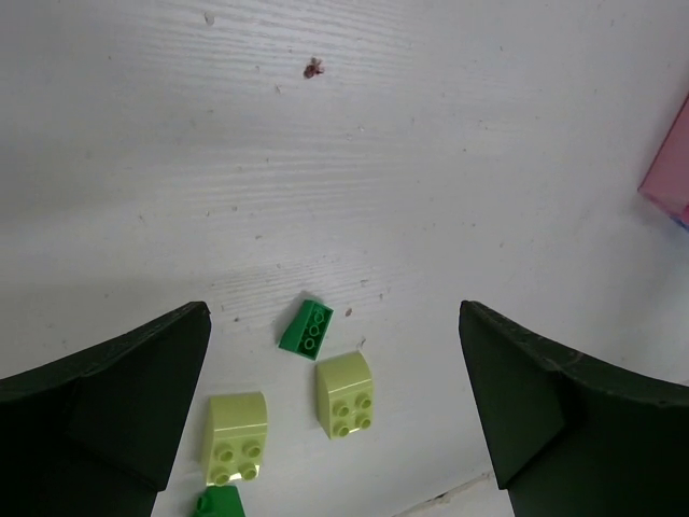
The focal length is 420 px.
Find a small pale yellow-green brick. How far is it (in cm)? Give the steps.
Position in the image: (342, 377)
Edge pixels: (343, 355), (347, 435)
Span in the image = √((347 − 343)² + (435 − 355)²) = 80 px
True span ≈ 5.1 cm
Depth = focal length × true span / span in the image = 420 × 5.1 / 80 = 26.8 cm
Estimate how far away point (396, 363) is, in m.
0.30
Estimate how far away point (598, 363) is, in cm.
8.9
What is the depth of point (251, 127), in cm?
20.4
